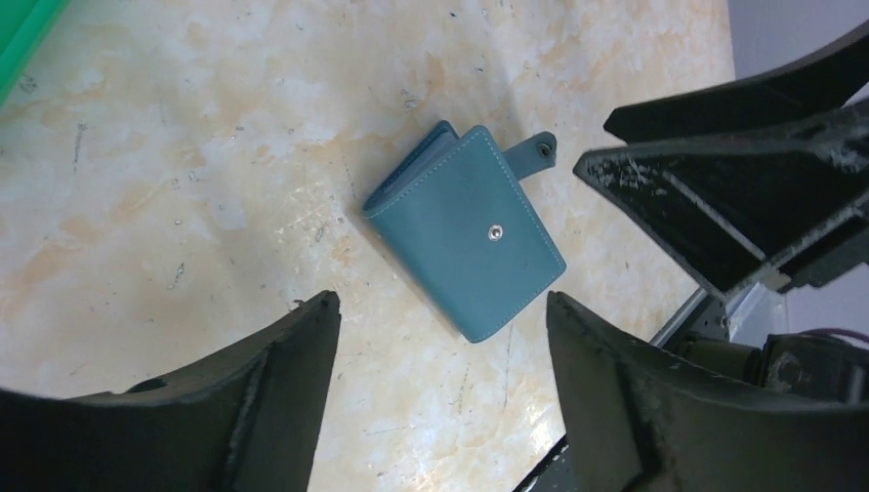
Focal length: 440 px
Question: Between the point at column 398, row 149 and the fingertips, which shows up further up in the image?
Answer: The point at column 398, row 149

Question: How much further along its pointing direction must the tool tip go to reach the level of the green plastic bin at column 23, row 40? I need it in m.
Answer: About 0.042 m

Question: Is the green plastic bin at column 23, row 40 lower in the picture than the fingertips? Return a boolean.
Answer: False

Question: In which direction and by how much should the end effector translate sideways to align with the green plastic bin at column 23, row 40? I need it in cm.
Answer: 11.8 cm to the left

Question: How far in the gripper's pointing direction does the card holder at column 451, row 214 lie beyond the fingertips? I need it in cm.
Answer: About 7.4 cm

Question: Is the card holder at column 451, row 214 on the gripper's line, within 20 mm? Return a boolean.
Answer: False

